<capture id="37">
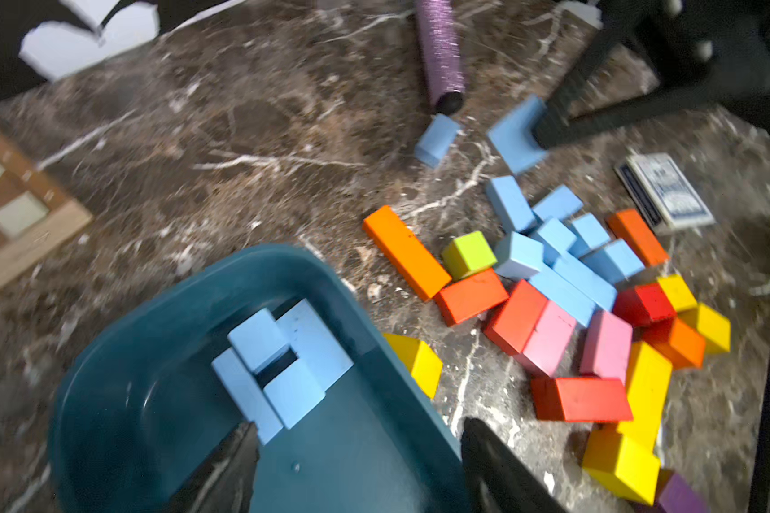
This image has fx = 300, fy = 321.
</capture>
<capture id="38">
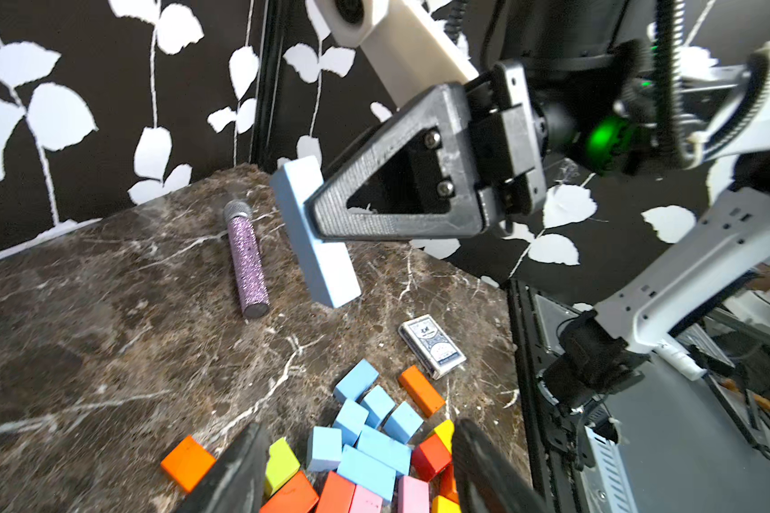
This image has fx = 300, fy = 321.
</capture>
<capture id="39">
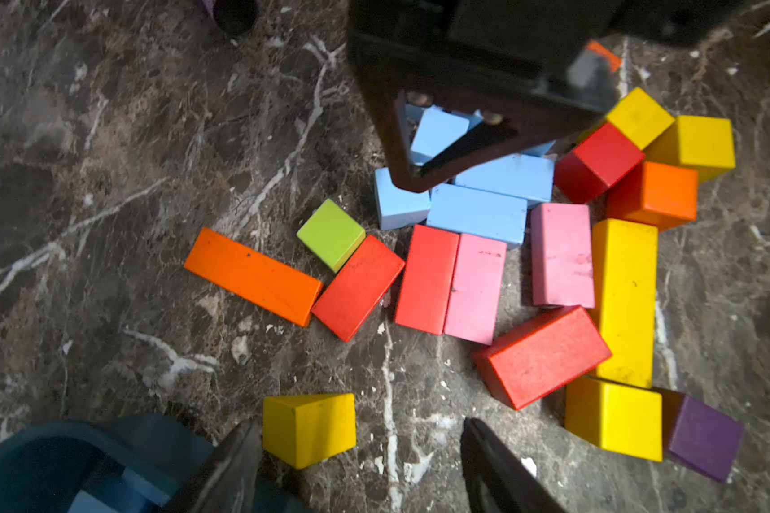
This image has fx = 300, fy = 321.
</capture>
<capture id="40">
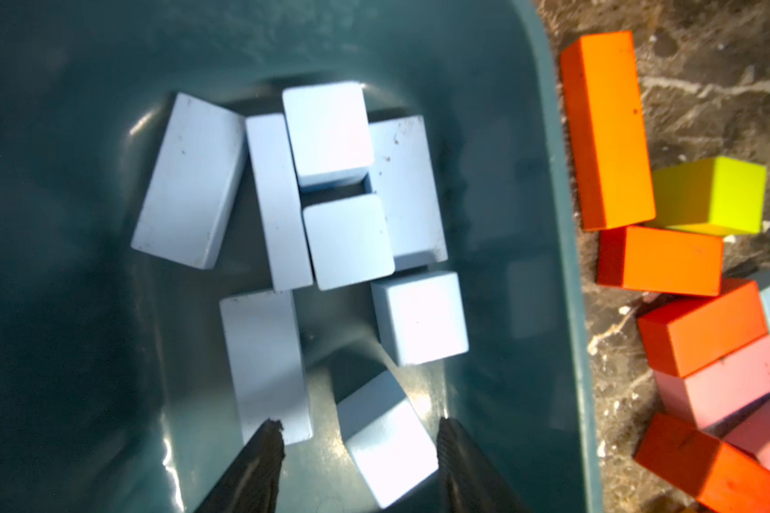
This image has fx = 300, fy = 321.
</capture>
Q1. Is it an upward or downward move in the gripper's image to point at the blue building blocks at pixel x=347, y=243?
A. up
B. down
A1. A.

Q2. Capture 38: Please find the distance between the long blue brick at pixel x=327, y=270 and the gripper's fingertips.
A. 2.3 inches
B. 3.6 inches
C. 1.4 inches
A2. A.

